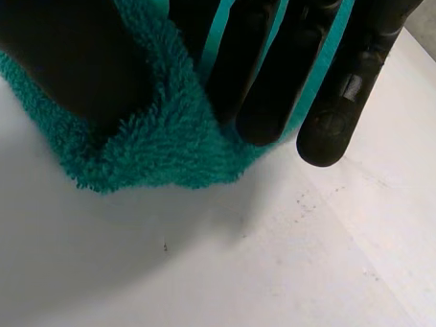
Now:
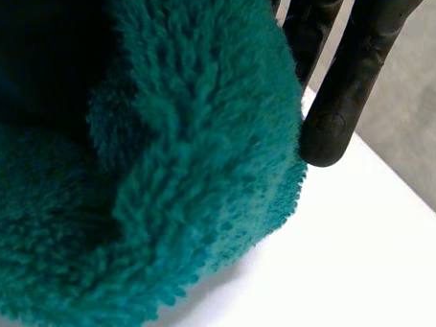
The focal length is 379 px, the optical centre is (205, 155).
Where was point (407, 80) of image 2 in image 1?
out of view
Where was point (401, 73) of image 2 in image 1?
out of view
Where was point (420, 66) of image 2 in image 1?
out of view
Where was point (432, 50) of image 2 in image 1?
out of view
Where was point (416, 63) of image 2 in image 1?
out of view
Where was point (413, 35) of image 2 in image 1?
out of view
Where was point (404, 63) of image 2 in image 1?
out of view
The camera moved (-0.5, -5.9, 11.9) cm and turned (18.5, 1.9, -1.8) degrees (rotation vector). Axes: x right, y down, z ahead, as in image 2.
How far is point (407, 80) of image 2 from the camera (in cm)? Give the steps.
In image 1: out of view, so can't triangulate
Estimated depth: about 57.0 cm
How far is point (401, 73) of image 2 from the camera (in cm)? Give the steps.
In image 1: out of view, so can't triangulate
Estimated depth: about 57.6 cm
